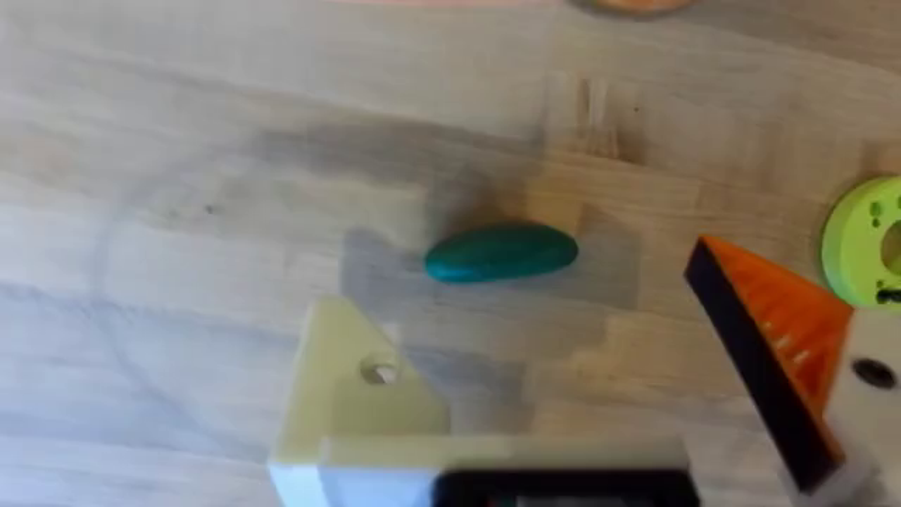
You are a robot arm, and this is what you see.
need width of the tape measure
I don't see the tape measure anywhere in the frame.
